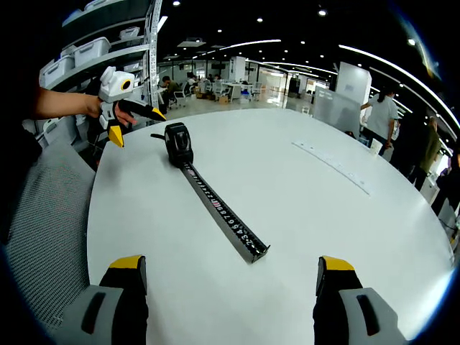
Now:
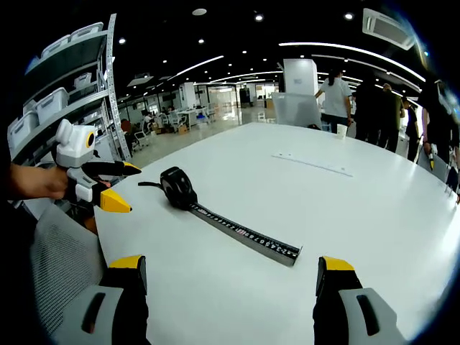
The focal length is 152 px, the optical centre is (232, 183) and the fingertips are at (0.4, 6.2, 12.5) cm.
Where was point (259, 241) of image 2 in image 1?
[227, 220]
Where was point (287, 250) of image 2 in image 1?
[253, 243]
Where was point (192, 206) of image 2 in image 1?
[185, 165]
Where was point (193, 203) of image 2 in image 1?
[187, 162]
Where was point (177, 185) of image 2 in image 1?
[174, 140]
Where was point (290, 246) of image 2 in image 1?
[257, 239]
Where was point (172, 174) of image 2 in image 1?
[174, 128]
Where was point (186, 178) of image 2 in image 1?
[186, 135]
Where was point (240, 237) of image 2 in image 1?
[212, 209]
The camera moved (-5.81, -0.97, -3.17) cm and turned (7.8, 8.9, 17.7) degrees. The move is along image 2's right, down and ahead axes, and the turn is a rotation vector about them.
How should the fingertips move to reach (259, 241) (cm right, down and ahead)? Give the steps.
Same point in image 1: (227, 220)
Lens distortion: small
With the camera's turn undone = (227, 220) rotated by (-7.8, -8.9, -17.7) degrees = (218, 247)
Parallax in x = 218 − 259 = -41 px
Pixels from centre = 218 − 232 = -14 px
Depth = (focal length × move right − pixels from centre × move ahead) ÷ parallax = (152 × (-5.81) − (-14) × (-3.17)) ÷ (-41) = (-883.12 − 44.38) ÷ (-41) = -927.5 ÷ (-41) = 22.6 cm
Right of the camera ≈ 4.3 cm
Down from the camera ≈ 9.2 cm
From the fingertips = (right, down, depth) − fingertips = (4.3, 9.2, 22.6) − (0.4, 6.2, 12.5) = (3.9, 3.0, 10.1) cm
Would closing now pinch that exact spot? no
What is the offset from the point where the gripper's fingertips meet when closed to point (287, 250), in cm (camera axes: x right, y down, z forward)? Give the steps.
Same point in image 1: (253, 243)
Lens distortion: too large to triangulate
Depth by eye ≈ 19.7 cm
Right of the camera ≈ 8.1 cm
Down from the camera ≈ 9.8 cm
From the fingertips = (right, down, depth) − fingertips = (8.1, 9.8, 19.7) − (0.4, 6.2, 12.5) = (7.7, 3.6, 7.2) cm
Would closing now pinch that exact spot? no
